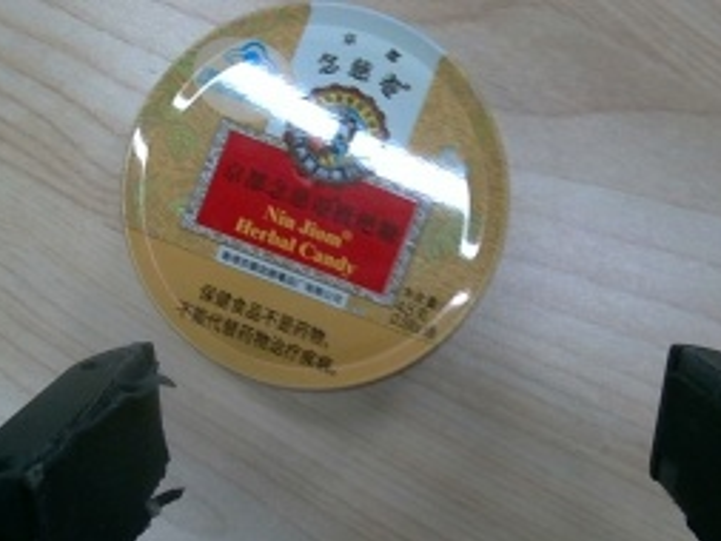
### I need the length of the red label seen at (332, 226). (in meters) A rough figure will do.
0.04 meters

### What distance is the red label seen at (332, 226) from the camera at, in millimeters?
111 millimeters

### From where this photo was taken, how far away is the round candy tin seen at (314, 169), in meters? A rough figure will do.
0.11 meters

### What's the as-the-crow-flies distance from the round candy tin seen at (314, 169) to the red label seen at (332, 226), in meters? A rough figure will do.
0.01 meters

